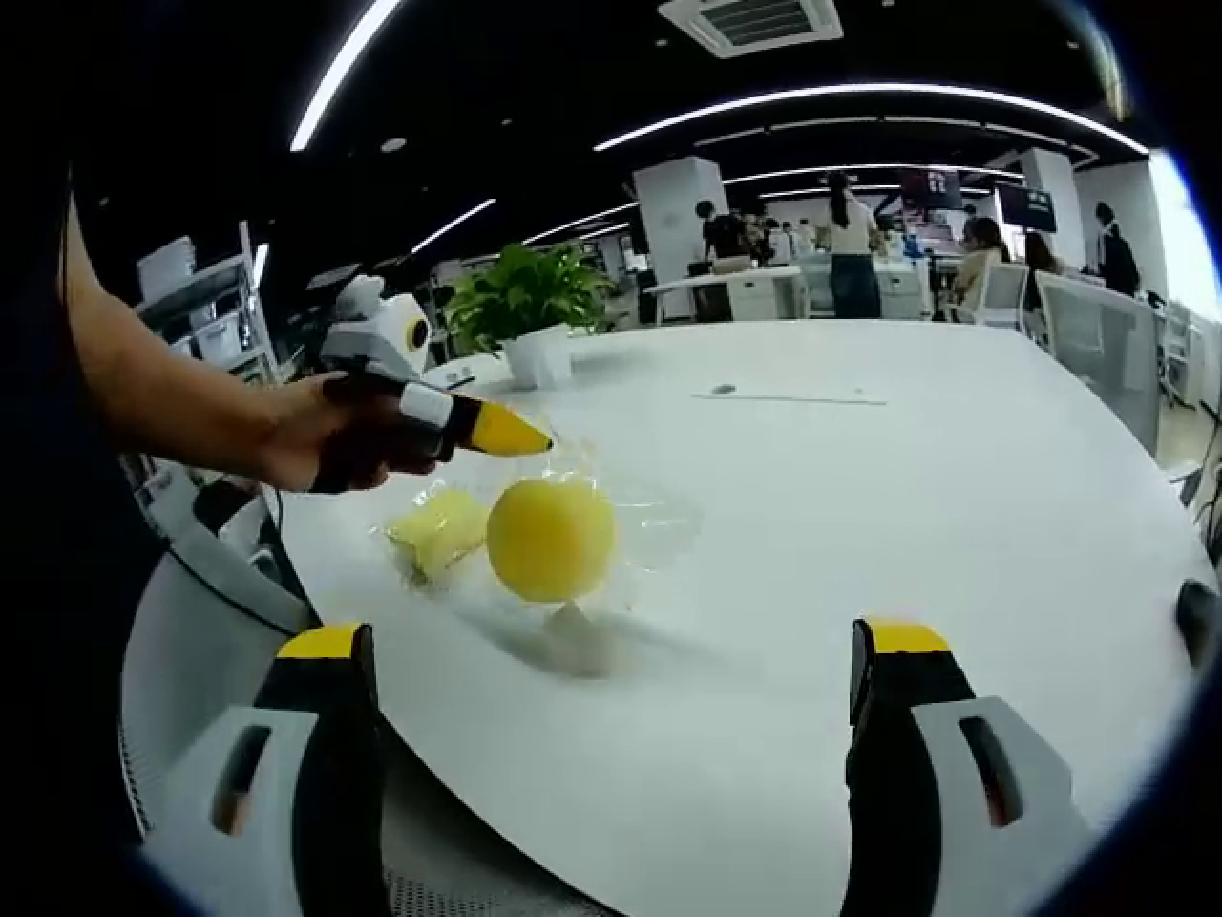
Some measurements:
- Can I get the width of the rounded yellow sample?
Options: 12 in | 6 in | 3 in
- 3 in
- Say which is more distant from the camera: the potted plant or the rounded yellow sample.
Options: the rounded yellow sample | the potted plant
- the potted plant
